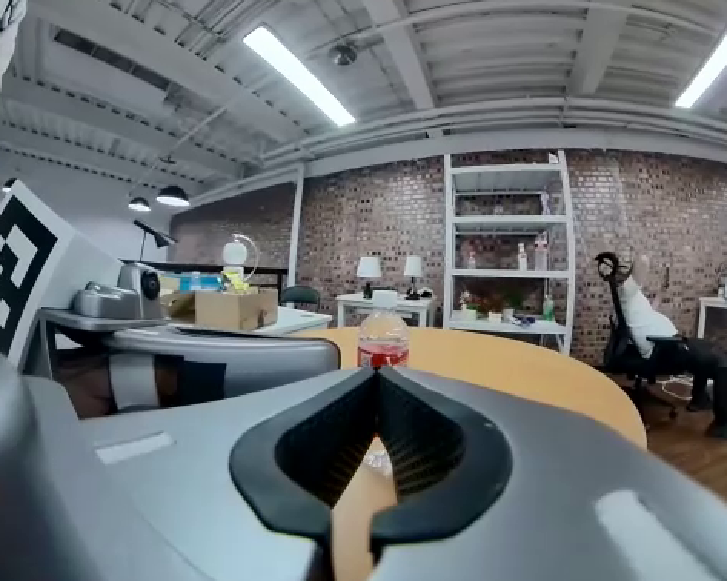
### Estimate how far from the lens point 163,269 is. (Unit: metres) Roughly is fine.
1.94 metres

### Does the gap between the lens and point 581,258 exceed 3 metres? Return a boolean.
false

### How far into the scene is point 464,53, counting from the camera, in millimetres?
1285 millimetres

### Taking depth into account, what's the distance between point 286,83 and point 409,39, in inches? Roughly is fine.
60 inches

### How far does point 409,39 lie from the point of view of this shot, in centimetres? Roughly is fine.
101 centimetres

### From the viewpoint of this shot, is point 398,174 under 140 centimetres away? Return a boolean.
false

